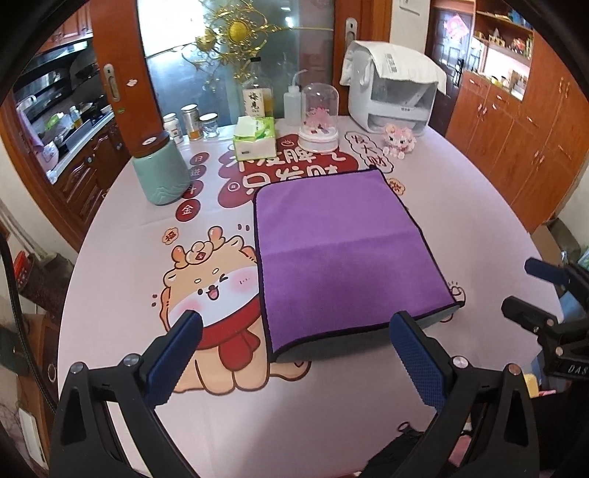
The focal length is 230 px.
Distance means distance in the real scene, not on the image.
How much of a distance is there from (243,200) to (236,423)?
375mm

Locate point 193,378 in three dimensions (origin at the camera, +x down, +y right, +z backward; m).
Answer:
(0.168, -0.130, -0.238)

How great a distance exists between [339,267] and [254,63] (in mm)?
587

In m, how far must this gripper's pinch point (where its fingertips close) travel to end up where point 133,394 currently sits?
0.098

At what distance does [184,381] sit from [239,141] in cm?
47.7

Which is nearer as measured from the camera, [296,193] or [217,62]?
[296,193]

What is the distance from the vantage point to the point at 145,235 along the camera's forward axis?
1.245 ft

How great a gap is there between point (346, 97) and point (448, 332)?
75.0 centimetres

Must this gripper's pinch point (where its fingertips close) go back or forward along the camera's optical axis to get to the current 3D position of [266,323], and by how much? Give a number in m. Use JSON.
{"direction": "forward", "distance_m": 0.152}

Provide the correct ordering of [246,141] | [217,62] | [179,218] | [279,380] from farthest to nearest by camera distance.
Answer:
[217,62], [246,141], [179,218], [279,380]

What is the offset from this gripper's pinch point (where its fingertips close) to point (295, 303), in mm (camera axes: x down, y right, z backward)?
(37, 3, -167)

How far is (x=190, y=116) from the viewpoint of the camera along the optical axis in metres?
0.541

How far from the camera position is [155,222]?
0.400 m

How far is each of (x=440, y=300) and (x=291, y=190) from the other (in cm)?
33.2

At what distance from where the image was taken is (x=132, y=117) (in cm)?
54.2

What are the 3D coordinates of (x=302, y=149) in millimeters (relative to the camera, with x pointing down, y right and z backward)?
(-253, 23, -535)

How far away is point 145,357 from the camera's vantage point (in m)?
0.067

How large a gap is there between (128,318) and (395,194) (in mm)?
547

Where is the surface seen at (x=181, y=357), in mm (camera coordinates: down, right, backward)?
(48, -49, -83)

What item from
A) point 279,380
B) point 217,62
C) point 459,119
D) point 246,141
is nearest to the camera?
point 279,380

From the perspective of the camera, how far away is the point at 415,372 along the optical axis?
0.077 meters

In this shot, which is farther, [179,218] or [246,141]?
[246,141]

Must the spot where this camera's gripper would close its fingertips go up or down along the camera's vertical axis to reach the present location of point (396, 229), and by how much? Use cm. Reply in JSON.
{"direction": "up", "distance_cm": 7.0}

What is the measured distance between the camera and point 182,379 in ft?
0.774

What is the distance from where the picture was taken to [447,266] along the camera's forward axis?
1.080 ft

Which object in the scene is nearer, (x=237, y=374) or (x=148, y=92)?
(x=237, y=374)

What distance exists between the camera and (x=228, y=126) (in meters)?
0.651
